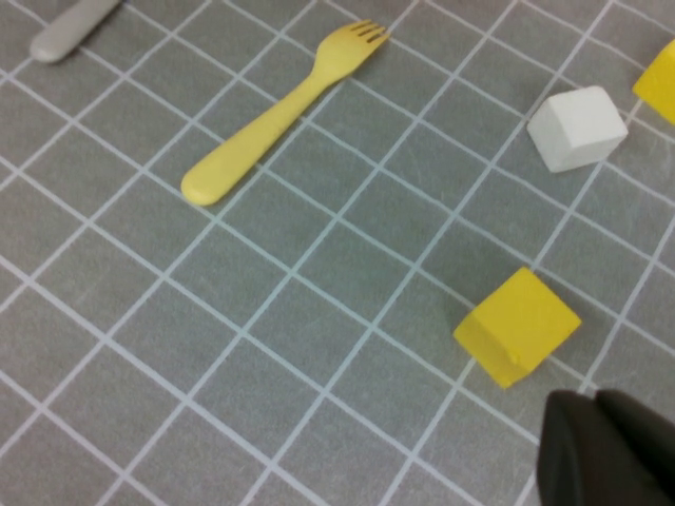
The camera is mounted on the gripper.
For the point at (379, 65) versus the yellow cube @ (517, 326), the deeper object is the point at (379, 65).
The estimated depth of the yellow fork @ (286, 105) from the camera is 0.382 m.
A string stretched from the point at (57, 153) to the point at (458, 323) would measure 0.242 m.
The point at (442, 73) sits 0.410 m from the camera.
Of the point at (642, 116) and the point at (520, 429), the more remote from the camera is the point at (642, 116).
